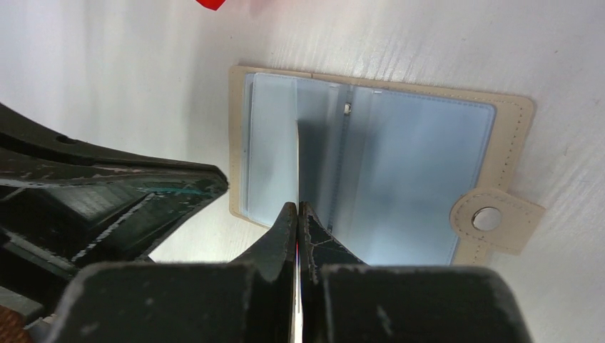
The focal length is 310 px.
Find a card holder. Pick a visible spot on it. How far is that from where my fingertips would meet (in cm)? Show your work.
Where the fingertips would meet: pixel (297, 207), depth: about 15.0 cm
Card holder: pixel (374, 149), depth: about 15.4 cm
Ahead = object depth - fingertip depth = 15.4 - 15.0 = 0.4 cm
Right of the fingertips: about 3.8 cm
Down from the fingertips: about -2.8 cm
Straight-line distance = sqrt(ahead^2 + right^2 + down^2) = sqrt(0.4^2 + 3.8^2 + (-2.8)^2) = 4.7 cm
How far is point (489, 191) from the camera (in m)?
0.134
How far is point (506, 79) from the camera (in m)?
0.125
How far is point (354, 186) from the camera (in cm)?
16.3
